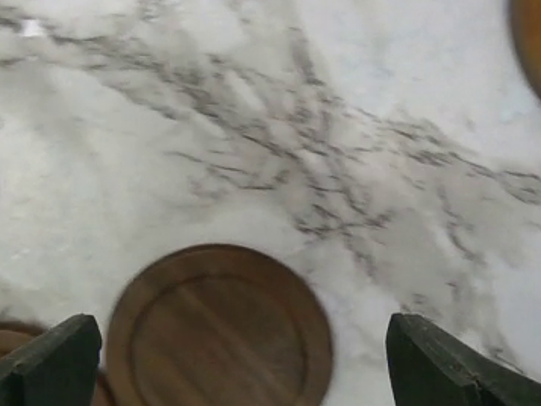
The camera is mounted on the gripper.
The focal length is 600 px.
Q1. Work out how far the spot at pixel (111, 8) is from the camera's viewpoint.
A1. The spot at pixel (111, 8) sits about 21.9 centimeters away.

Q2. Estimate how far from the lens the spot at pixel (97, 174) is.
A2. Depth: 22.6 centimeters.

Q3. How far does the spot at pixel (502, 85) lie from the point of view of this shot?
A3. 22.1 centimeters or so.

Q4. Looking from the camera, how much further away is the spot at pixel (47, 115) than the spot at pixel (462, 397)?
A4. Estimated 13.2 centimeters.

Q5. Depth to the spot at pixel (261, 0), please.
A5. Around 21.8 centimeters.

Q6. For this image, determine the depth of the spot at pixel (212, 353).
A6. Roughly 23.0 centimeters from the viewpoint.

